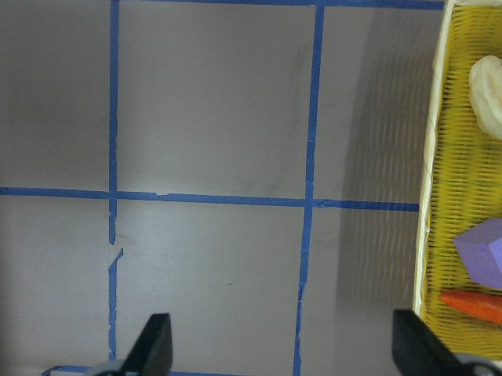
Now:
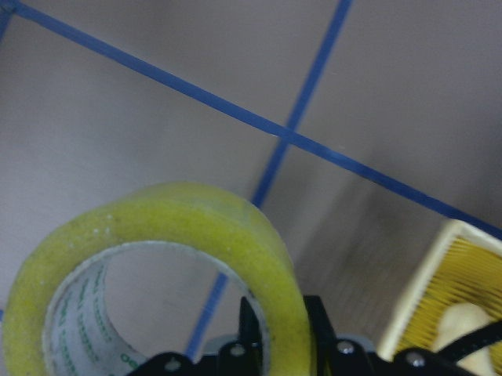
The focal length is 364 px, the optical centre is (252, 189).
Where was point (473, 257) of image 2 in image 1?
[472, 19]
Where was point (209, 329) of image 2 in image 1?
[315, 153]
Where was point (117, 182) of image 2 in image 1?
[219, 81]
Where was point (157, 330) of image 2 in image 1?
[282, 167]
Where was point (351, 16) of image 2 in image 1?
out of view
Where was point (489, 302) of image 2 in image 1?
[499, 56]
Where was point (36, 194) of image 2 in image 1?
[172, 110]
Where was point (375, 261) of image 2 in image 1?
[409, 62]
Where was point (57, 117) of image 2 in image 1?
[165, 54]
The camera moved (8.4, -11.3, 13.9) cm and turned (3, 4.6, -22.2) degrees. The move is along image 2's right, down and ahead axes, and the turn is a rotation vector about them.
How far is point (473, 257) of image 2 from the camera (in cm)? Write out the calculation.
Same point in image 1: (472, 19)
Lens distortion: small
Corrected for the turn = (472, 19) rotated by (-3, -4.6, 22.2) degrees = (472, 132)
Parallax in y = 132 − 257 = -125 px
Pixels from centre = 132 − 189 = -57 px
Depth = (focal length × move down − pixels from centre × move ahead) ÷ parallax = (364 × (-11.3) − (-57) × 13.9) ÷ (-125) = (-4113.2 − (-792.3)) ÷ (-125) = -3320.9 ÷ (-125) = 26.6 cm
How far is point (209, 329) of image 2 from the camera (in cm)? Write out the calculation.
Same point in image 1: (315, 153)
Lens distortion: small
Corrected for the turn = (315, 153) rotated by (-3, -4.6, 22.2) degrees = (291, 193)
Parallax in y = 193 − 329 = -136 px
Pixels from centre = 193 − 189 = 4 px
Depth = (focal length × move down − pixels from centre × move ahead) ÷ parallax = (364 × (-11.3) − 4 × 13.9) ÷ (-136) = (-4113.2 − 55.6) ÷ (-136) = -4168.8 ÷ (-136) = 30.7 cm
